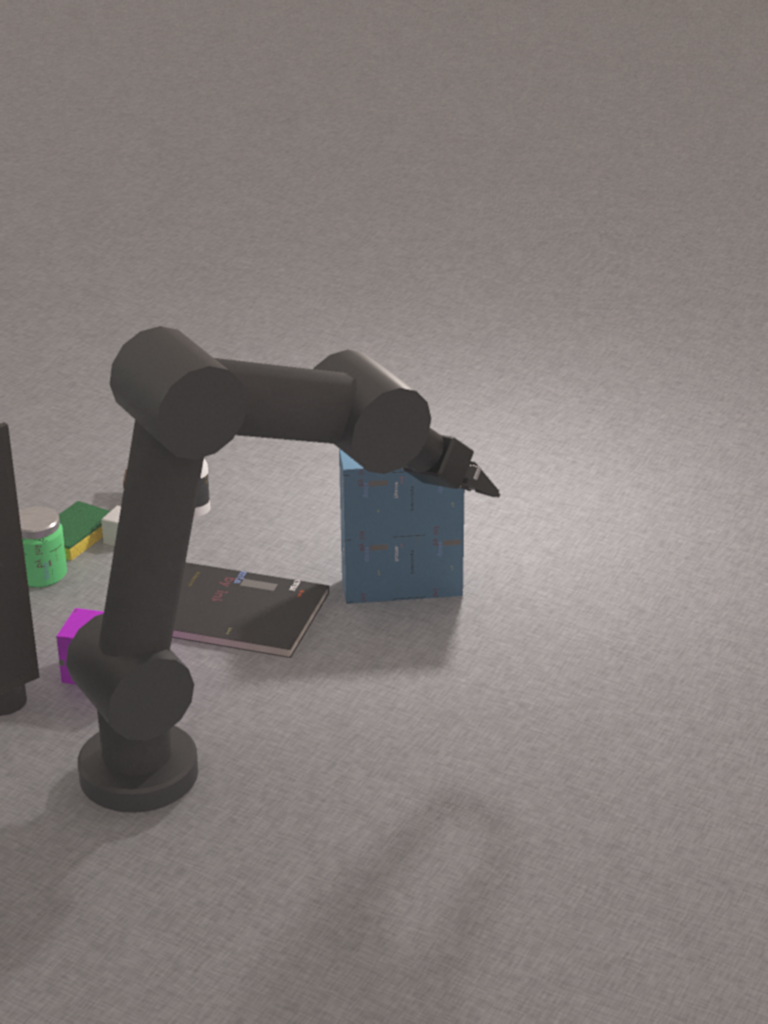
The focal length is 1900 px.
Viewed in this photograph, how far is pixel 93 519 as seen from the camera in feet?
9.02

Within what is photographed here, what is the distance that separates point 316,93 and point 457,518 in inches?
84.88

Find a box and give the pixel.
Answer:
(399, 536)

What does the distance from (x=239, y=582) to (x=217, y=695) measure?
0.800ft

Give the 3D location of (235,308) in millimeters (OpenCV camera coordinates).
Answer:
(-268, -367, 3429)

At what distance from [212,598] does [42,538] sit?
9.77 inches

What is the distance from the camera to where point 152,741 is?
2218 millimetres

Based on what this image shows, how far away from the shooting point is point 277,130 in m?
4.24

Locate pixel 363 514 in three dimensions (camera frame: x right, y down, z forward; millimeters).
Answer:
(-27, 3, 2531)

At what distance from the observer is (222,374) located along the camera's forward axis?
2.02 metres

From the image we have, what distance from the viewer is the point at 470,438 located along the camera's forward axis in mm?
3004

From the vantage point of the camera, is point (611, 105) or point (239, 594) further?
point (611, 105)

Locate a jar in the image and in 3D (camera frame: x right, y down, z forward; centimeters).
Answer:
[43, 546], at (-46.7, 4.7, 260.6)

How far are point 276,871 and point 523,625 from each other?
1.888 ft

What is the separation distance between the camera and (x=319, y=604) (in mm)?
2594

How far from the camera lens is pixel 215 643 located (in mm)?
2521

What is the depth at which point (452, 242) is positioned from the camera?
12.077ft

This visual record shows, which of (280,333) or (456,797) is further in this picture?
(280,333)

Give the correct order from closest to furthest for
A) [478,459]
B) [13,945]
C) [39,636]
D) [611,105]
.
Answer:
[13,945]
[39,636]
[478,459]
[611,105]
